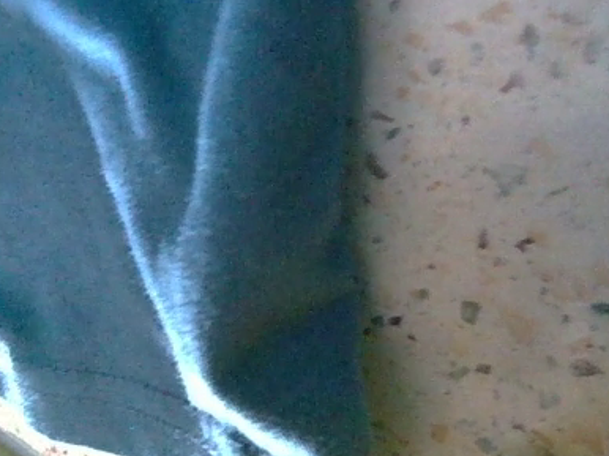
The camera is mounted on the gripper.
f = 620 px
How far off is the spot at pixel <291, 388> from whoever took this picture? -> 0.083 m
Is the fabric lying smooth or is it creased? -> The fabric is creased, with a few raised folds running through it.
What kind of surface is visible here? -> It is a pale, speckled surface that looks like terrazzo.
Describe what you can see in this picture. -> A dark bluish piece of cloth fills the left side of the view, with bright light catching its folds and a line of stitching near the bottom left. To the right is a pale beige surface speckled with darker chips. The picture is somewhat blurry and grainy.
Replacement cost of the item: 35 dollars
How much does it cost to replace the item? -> 35 dollars
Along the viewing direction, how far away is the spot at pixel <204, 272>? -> 0.078 m
